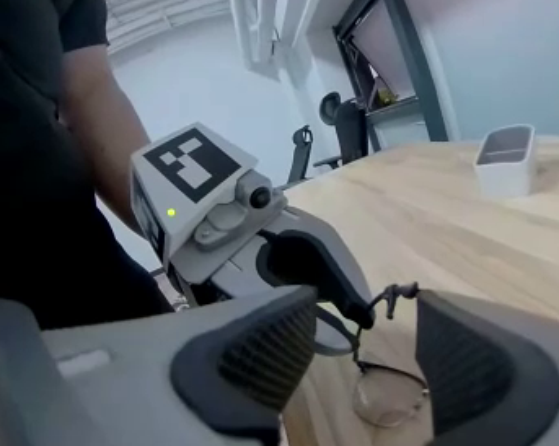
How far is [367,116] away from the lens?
191.0cm

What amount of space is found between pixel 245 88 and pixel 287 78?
0.556 m

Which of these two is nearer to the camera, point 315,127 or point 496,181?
point 496,181

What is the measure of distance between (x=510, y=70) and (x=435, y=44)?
483 mm

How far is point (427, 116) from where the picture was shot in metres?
1.107

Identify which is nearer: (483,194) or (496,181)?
(496,181)

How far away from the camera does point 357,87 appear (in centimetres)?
188.5

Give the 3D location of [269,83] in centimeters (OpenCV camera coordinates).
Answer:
(-20.1, -164.9, 274.2)

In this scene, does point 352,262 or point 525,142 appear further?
point 525,142

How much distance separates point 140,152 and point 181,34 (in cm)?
338.9

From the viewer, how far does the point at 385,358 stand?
0.669ft

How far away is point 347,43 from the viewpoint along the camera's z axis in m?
1.719

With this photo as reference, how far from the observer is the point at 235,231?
0.186m

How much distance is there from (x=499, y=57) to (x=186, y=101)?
3.060 metres

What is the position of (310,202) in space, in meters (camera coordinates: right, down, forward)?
(0.095, -0.063, 0.782)

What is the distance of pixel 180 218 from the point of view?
0.157 meters

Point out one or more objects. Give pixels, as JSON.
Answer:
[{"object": "round lens", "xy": [390, 399]}]

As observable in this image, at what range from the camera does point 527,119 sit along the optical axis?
610mm
